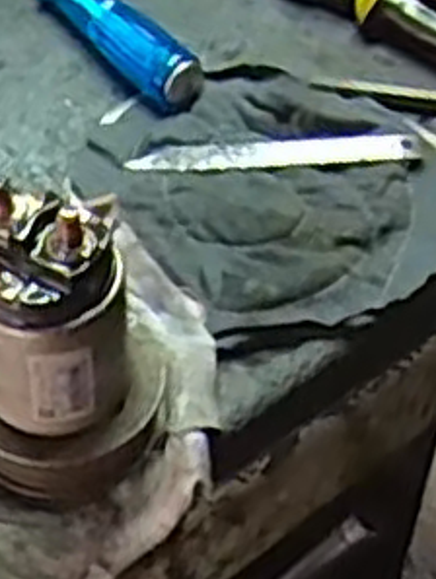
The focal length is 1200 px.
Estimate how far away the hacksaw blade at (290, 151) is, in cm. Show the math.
Endpoints: (125, 163), (418, 146)
Physical size ≈ 12.3 cm
Size in pixels = √((418 - 125)² + (163 - 146)²) = 293 px
Distance = focal length · physical size / size in pixels = 1200 · 12.3 / 293 = 50.4 cm
